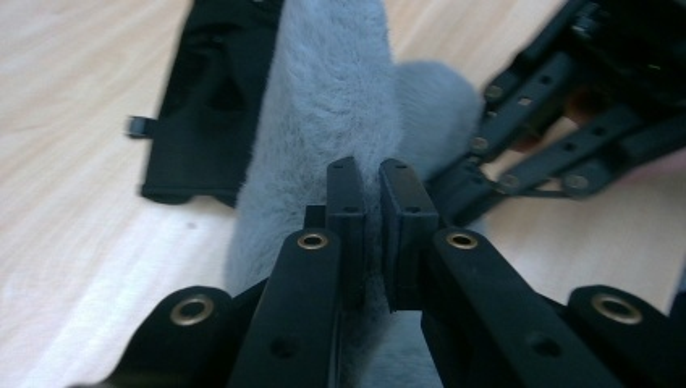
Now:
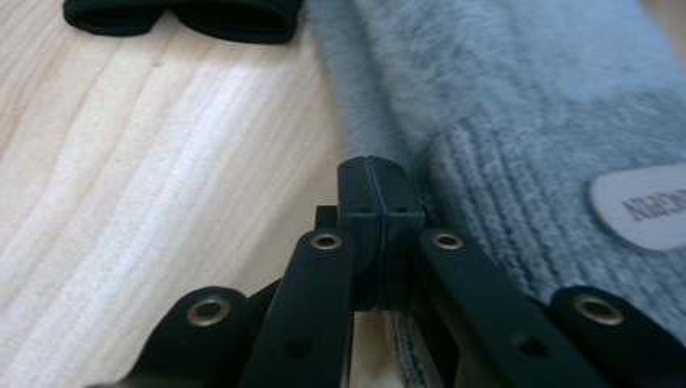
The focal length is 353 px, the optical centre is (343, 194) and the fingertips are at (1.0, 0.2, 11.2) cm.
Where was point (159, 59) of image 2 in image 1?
[195, 221]
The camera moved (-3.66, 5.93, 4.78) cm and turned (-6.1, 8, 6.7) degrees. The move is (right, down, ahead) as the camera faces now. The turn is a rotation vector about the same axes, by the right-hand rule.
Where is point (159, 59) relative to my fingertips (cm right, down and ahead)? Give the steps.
Same point in image 1: (195, 221)
Lens distortion: small
Corrected for the turn = (195, 221) rotated by (6.1, -8, -6.7) degrees = (136, 205)
Shift in y = 205 - 59 = 146 px
Pixels from centre = 205 - 194 = 11 px
Depth = (focal length * move down - pixels from centre * move ahead) / shift = (353 * 5.93 - 11 * 4.78) / 146 = (2093.29 - 52.58) / 146 = 2040.71 / 146 = 14.0 cm
Right of the camera = (x - centre x) * depth / focal length = (159 - 343) * 14.0 / 353 = -7.3 cm
Down from the camera = (y - centre y) * depth / focal length = (59 - 194) * 14.0 / 353 = -5.4 cm
From the fingertips = (right, down, depth) - fingertips = (-7.3, -5.4, 14.0) - (1.0, 0.2, 11.2) = (-8.3, -5.6, 2.8) cm
Is that point where the fingertips would close? no
